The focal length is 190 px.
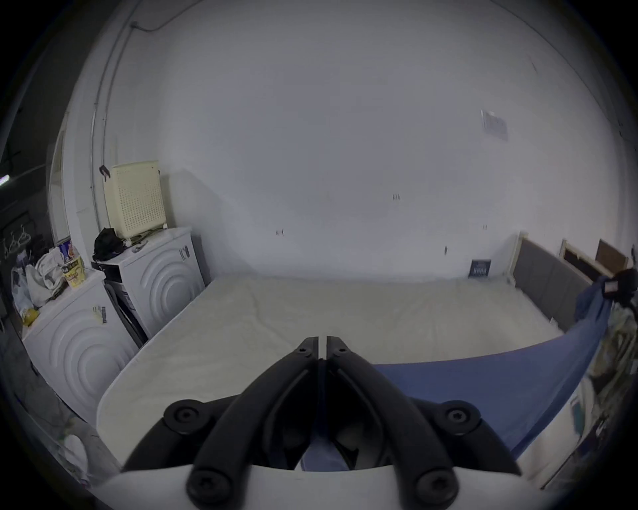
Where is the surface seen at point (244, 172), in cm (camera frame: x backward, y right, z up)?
(-97.2, -43.4, 47.8)

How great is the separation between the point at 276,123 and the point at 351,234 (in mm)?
739

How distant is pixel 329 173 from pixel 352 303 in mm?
651

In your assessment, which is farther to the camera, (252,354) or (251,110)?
(251,110)

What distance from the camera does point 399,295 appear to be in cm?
88.1

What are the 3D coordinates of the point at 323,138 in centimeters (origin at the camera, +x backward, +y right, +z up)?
(-84.5, 2.1, 59.6)

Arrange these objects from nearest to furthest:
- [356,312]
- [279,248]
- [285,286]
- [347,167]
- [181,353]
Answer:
[181,353] < [356,312] < [347,167] < [285,286] < [279,248]

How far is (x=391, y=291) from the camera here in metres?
0.912

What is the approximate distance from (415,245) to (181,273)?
4.545 feet

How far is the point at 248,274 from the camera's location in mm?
1124

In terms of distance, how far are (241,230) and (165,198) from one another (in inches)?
30.12

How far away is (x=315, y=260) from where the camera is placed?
3.624 feet

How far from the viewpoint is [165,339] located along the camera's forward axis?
0.577m

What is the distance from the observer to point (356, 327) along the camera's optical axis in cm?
69.8

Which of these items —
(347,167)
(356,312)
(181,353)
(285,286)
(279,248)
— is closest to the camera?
(181,353)

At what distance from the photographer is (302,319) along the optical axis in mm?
750

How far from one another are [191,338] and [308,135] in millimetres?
1085

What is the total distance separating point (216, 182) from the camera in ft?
3.337

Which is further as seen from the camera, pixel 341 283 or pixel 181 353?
pixel 341 283

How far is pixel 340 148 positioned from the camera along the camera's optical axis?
2.800 feet

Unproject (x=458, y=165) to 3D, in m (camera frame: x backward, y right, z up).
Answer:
(-0.764, 0.746, 0.483)

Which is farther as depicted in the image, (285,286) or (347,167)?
(285,286)

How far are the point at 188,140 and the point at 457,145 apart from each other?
1648mm
